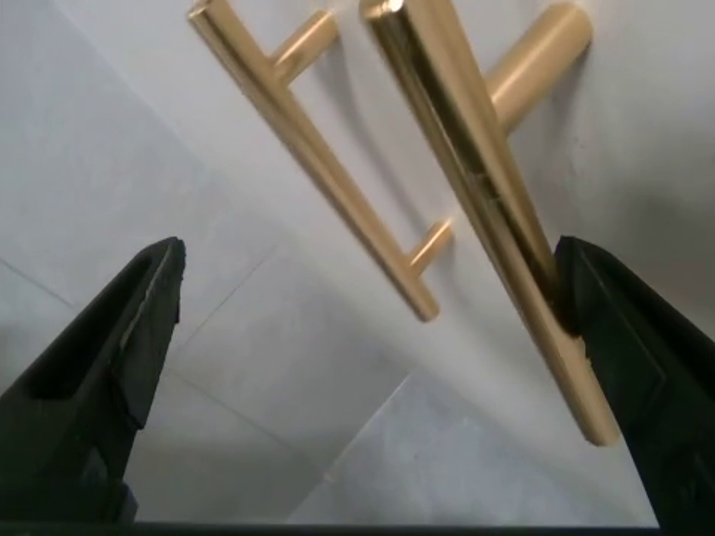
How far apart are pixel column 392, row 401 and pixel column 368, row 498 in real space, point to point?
15.9 cm
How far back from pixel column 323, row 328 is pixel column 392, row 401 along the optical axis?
14.9 cm
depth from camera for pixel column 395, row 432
82.4 cm
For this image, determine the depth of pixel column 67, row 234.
46.9 cm
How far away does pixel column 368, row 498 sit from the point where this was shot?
78.3 cm
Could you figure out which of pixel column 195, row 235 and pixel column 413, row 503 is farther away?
Pixel column 413, row 503
